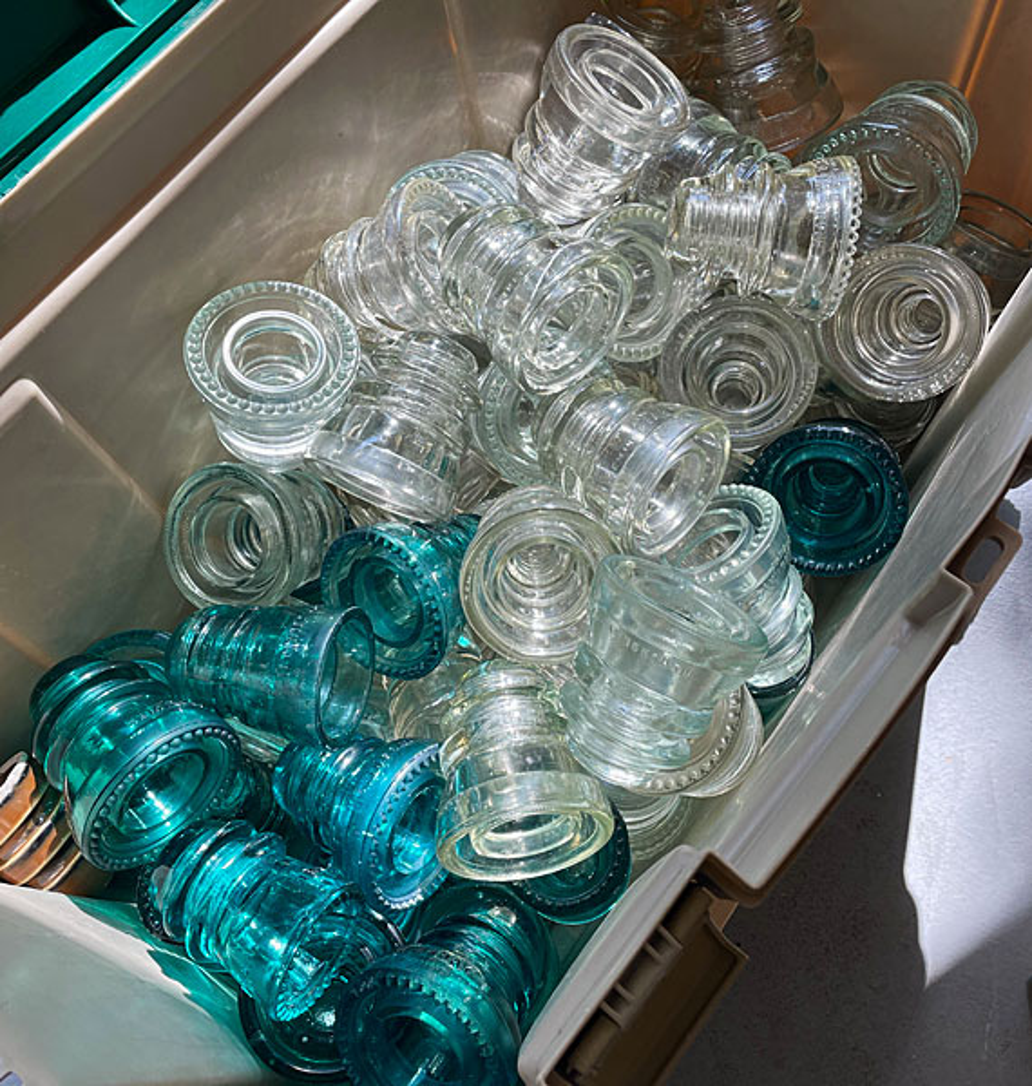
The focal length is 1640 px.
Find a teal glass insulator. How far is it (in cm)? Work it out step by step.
Pixel: (263, 914)
Edges: (162, 858), (370, 960)
Apparent size = √((370 - 162)² + (960 - 858)²) = 232 px
Physical size ≈ 9.5 cm
Distance from the camera = focal length · physical size / apparent size = 1640 · 9.5 / 232 = 67.2 cm
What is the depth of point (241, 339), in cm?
75.8
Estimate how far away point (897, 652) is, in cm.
63.2
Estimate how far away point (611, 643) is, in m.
0.654
